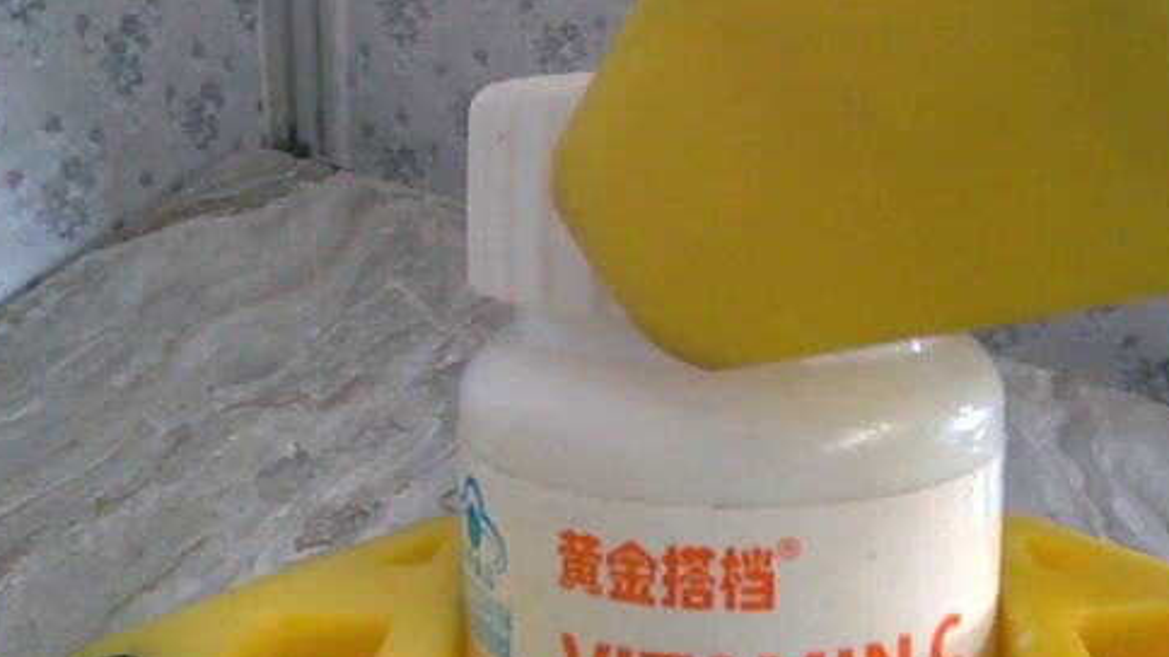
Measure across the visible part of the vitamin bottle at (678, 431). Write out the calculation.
Actual size ≈ 4.1 cm
Edge pixels: (460, 431), (1003, 431)
Size in the image = 1003 − 460 = 543 px
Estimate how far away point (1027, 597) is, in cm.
7.6
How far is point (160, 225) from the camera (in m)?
0.571
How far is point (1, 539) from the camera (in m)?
0.383
